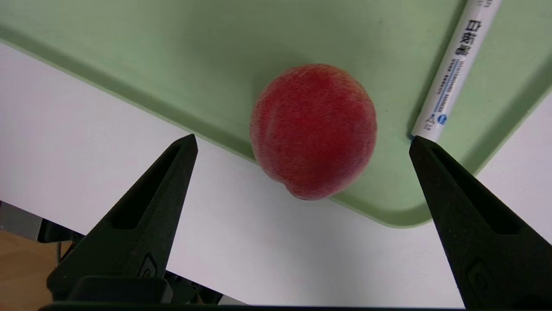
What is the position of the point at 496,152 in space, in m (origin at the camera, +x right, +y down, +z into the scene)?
(0.156, -0.003, 0.198)

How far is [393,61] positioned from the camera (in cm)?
17.8

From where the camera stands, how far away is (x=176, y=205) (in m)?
0.10

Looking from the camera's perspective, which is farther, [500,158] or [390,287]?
[390,287]

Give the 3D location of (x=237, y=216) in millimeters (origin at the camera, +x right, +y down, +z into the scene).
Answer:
(-34, 49, 230)

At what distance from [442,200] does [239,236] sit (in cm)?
17.6

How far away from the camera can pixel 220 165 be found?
0.21 metres

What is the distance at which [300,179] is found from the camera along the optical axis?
134 mm

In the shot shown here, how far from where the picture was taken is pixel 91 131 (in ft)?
0.69

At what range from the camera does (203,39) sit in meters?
0.18

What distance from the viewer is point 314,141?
5.04 inches

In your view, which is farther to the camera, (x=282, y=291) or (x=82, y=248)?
(x=282, y=291)

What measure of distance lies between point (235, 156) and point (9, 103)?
171 millimetres

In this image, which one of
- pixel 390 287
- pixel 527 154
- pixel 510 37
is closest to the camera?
pixel 510 37

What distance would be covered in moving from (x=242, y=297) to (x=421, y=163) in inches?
8.71

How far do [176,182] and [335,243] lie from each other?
0.17m

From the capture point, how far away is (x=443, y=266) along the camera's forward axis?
0.780 feet

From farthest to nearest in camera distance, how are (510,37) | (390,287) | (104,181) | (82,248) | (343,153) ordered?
(390,287) → (104,181) → (510,37) → (343,153) → (82,248)

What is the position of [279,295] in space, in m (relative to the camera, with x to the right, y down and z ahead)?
(0.001, 0.129, 0.260)

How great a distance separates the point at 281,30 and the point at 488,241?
154 mm

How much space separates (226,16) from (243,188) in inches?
4.79

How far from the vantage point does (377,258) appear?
23.8 cm

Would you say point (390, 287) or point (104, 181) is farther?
point (390, 287)
